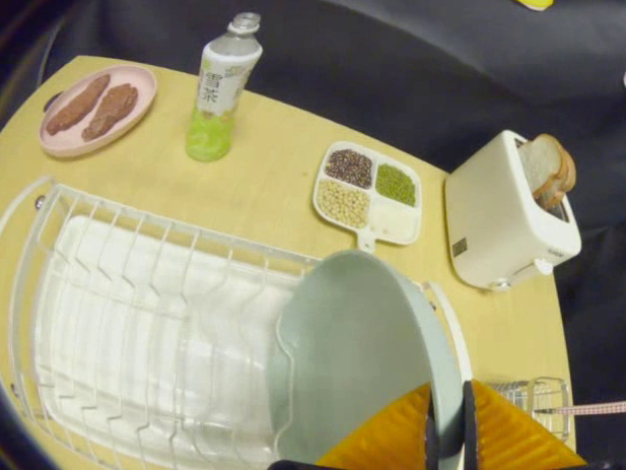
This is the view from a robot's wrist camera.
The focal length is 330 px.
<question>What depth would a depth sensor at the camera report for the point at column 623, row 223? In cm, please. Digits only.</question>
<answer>61</answer>
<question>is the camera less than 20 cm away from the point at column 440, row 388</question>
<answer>yes</answer>
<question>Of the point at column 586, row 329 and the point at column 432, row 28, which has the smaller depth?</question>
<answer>point at column 432, row 28</answer>
